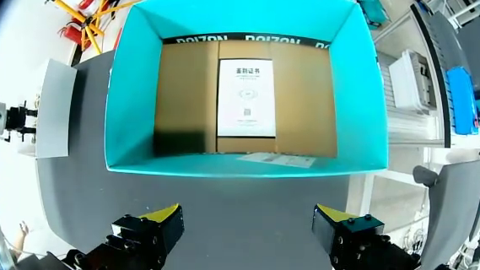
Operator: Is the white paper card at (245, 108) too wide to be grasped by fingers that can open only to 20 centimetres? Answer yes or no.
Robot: No
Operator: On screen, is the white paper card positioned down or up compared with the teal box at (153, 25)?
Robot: Down
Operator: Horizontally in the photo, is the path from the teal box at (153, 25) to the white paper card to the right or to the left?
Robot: Right
